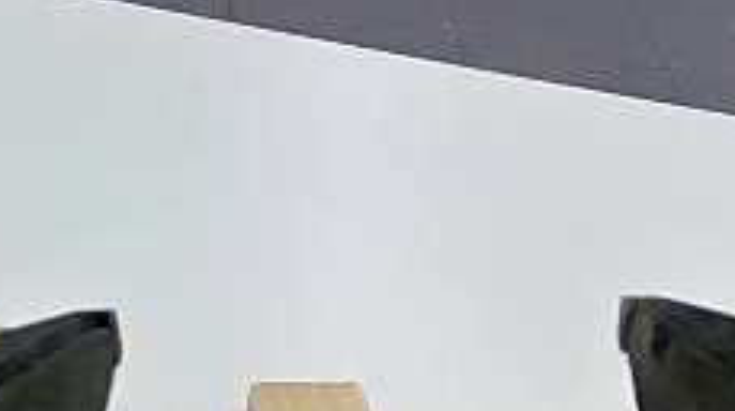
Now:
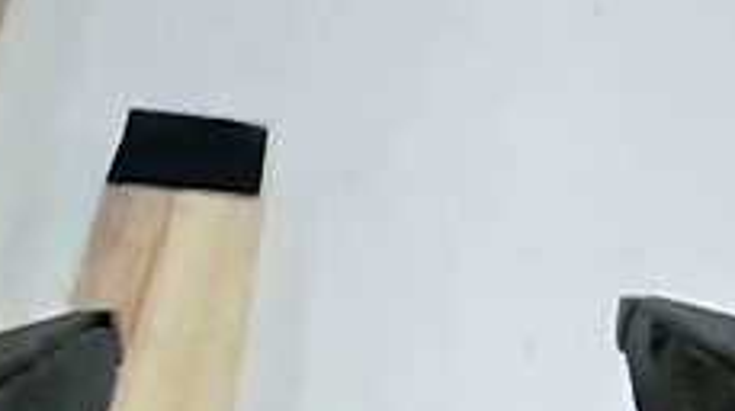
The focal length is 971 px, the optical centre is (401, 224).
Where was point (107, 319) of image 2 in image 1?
on the gripper
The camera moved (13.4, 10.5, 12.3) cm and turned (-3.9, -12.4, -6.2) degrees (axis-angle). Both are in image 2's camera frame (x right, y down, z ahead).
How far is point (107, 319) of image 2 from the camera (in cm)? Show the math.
Match in image 1: it moves with the camera, so can't triangulate
Depth ≈ 9.8 cm
